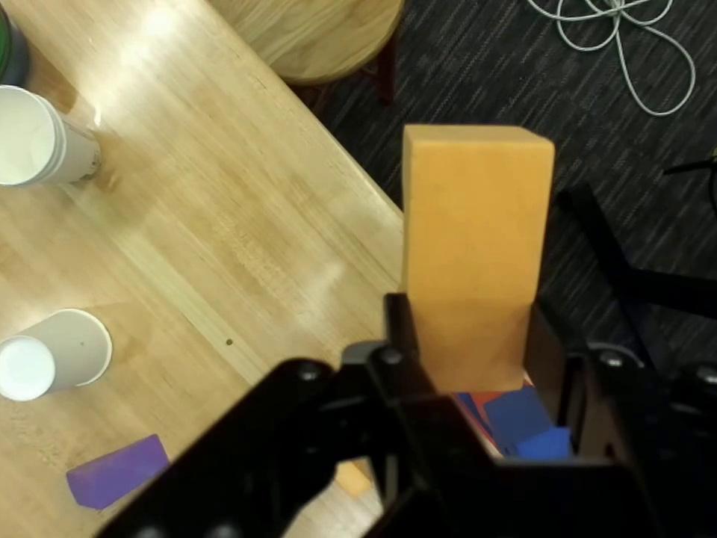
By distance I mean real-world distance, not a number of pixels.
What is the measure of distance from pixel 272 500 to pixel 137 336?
1.700 feet

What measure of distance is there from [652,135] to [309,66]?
1.14m

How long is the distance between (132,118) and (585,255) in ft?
4.32

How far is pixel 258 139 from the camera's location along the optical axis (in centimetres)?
56.2

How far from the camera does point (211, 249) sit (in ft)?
1.84

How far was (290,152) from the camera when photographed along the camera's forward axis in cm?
56.2

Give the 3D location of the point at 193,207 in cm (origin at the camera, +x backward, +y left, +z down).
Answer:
(-56.6, 16.9, -6.3)

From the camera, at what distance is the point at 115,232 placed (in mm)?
566

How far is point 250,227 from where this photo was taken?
22.27 inches

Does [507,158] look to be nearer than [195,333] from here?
Yes

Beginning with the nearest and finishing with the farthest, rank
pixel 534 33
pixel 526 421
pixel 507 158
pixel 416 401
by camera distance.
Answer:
pixel 416 401, pixel 507 158, pixel 526 421, pixel 534 33

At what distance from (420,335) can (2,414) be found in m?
0.59

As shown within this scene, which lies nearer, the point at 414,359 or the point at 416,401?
the point at 416,401

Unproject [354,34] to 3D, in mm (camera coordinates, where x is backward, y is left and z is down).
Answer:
(-861, 6, -368)

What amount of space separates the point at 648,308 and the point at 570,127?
551 mm

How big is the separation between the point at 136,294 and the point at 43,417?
168 millimetres

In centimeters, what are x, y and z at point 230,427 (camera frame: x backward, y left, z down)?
(-10.0, 2.3, 2.9)

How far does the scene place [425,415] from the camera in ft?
0.32

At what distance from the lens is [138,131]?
56.7 centimetres

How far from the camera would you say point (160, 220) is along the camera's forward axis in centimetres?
56.7

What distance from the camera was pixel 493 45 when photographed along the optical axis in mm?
1524

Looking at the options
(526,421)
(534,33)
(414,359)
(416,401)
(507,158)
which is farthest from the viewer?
(534,33)

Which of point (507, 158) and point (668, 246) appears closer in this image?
point (507, 158)
